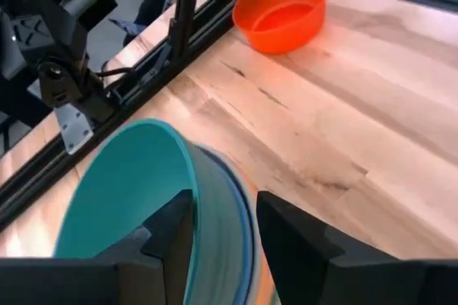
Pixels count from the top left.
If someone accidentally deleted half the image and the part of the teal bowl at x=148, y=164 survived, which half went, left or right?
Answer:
right
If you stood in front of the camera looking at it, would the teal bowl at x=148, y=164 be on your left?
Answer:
no
